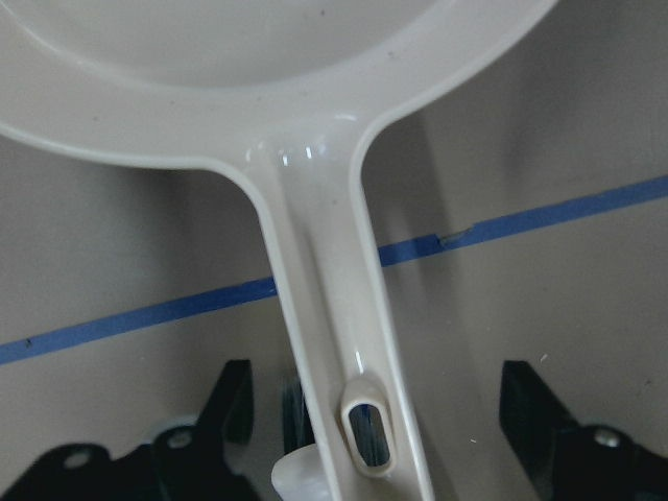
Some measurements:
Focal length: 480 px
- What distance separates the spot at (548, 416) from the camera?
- 11.3 cm
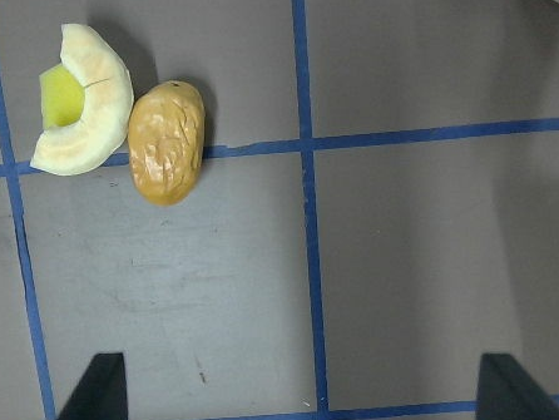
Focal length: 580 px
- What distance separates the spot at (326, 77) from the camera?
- 44.8 cm
